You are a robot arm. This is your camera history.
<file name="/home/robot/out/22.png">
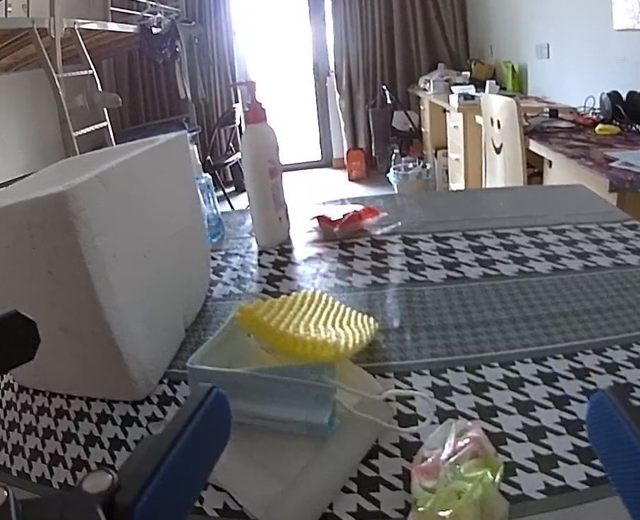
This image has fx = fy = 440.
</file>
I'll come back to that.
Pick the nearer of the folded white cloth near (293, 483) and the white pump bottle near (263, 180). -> Of the white pump bottle near (263, 180) and the folded white cloth near (293, 483), the one nearer the lens is the folded white cloth.
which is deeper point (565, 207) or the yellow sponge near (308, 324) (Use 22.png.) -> Of point (565, 207) and the yellow sponge near (308, 324), the more remote from the camera is point (565, 207).
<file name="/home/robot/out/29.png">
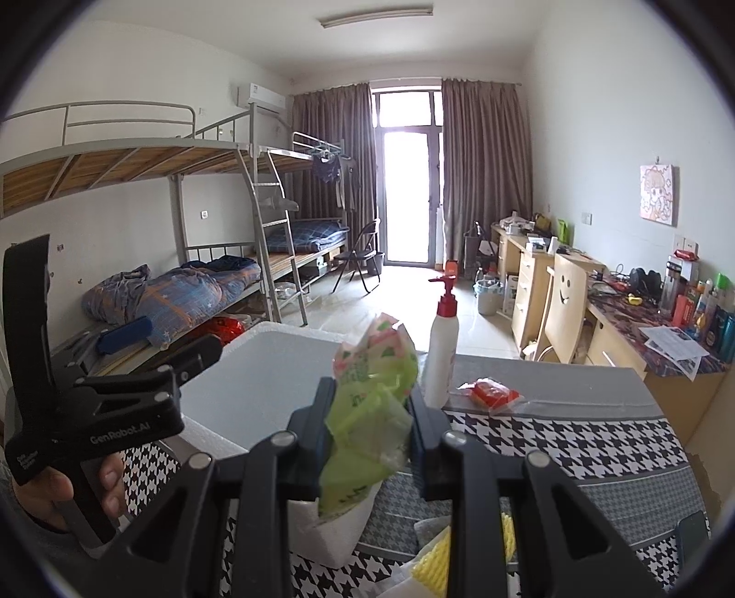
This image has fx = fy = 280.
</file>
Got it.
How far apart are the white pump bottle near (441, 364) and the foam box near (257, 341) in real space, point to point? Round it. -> In the real scene, the white pump bottle near (441, 364) and the foam box near (257, 341) are separated by 23cm, point to point.
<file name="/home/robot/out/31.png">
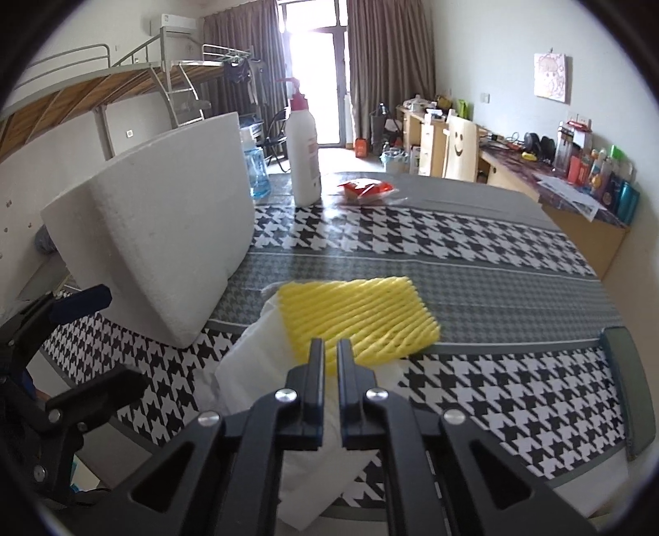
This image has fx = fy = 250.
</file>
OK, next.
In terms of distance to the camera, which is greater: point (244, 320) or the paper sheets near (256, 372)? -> In this photo, of point (244, 320) and the paper sheets near (256, 372), the more distant one is point (244, 320).
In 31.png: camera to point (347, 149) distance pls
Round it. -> The distance between the lens and point (347, 149) is 338cm.
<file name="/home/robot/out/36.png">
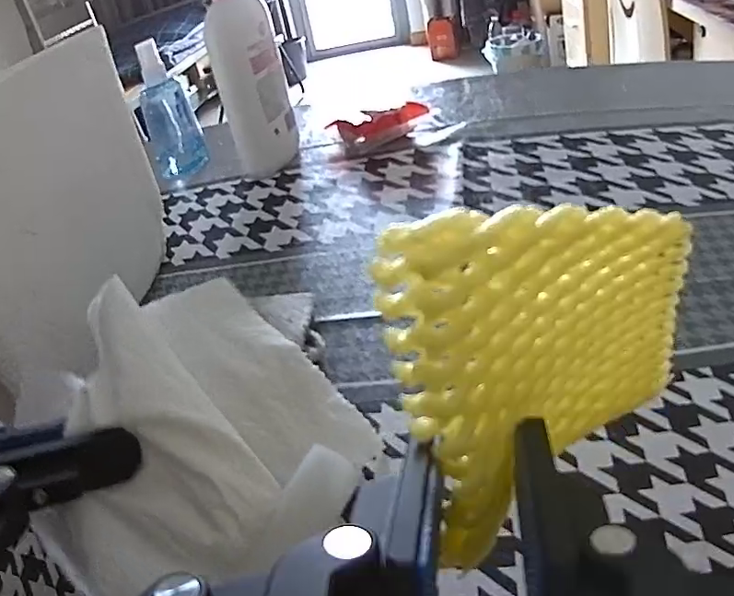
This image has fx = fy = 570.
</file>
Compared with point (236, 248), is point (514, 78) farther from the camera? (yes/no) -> yes
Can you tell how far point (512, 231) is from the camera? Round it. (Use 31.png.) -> Point (512, 231) is at a depth of 31cm.
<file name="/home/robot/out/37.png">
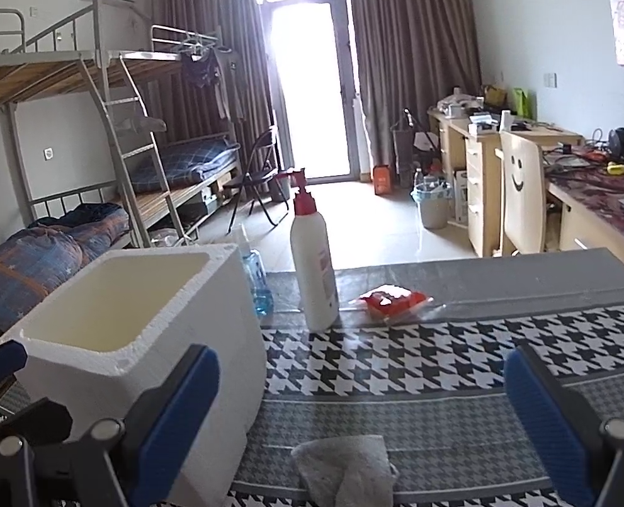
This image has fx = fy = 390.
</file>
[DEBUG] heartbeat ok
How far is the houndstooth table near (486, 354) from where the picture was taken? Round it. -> The image puts the houndstooth table near (486, 354) at a depth of 37cm.
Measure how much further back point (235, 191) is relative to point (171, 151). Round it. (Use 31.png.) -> The extra depth of point (235, 191) over point (171, 151) is 10cm.
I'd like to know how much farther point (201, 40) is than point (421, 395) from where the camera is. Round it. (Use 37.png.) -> Taking point (421, 395) as the reference, point (201, 40) is farther away by 258cm.
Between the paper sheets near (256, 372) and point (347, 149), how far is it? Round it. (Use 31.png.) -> distance from point (347, 149) to the paper sheets near (256, 372) is roughly 381cm
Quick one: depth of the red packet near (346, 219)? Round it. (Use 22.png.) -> From the lens, the red packet near (346, 219) is about 51cm away.
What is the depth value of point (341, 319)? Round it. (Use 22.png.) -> The distance from the camera to point (341, 319) is 31cm.
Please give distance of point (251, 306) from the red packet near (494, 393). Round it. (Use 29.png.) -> The Euclidean distance from point (251, 306) to the red packet near (494, 393) measures 244cm.
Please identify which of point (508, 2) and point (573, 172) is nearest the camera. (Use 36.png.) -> Of point (508, 2) and point (573, 172), the shallower in depth is point (573, 172).
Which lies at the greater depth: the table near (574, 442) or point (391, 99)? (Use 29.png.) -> Between the table near (574, 442) and point (391, 99), the one lying at greater depth is point (391, 99).
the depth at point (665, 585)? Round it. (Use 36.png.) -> Seen from the camera, point (665, 585) lies at a depth of 6cm.
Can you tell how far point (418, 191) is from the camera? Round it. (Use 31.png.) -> Point (418, 191) sits 41cm from the camera.
